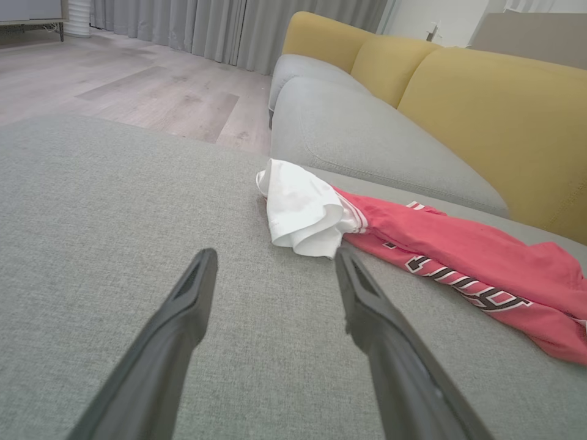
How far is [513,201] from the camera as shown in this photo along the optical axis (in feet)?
2.642

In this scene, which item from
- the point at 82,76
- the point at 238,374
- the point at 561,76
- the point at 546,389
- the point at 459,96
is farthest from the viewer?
the point at 82,76

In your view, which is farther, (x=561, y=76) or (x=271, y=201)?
(x=561, y=76)

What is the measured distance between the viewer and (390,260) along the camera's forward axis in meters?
0.284

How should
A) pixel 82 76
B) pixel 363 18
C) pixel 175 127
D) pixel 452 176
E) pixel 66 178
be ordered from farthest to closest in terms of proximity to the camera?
1. pixel 363 18
2. pixel 82 76
3. pixel 175 127
4. pixel 452 176
5. pixel 66 178

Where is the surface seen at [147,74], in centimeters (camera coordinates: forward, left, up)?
(209.9, 105.2, 105.1)

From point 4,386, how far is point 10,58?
2.371m

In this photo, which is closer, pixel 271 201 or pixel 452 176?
pixel 271 201

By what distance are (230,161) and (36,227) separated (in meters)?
0.232

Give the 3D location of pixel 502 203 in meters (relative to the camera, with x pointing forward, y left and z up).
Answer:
(0.755, -0.513, 0.039)

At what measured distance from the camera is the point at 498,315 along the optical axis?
26.4cm

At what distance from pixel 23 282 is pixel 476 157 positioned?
1.128 meters

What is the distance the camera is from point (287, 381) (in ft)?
0.572

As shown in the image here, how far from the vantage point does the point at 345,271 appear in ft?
0.315

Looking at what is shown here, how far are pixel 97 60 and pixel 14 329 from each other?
2564 mm

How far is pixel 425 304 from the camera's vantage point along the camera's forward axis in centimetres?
25.8

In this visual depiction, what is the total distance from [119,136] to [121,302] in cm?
27.7

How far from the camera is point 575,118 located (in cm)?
70.6

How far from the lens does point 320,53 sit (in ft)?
8.500

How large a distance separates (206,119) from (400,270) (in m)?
1.590

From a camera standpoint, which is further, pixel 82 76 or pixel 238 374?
pixel 82 76

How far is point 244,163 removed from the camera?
40.0 cm

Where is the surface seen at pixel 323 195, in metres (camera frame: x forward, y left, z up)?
(0.259, -0.026, 0.021)
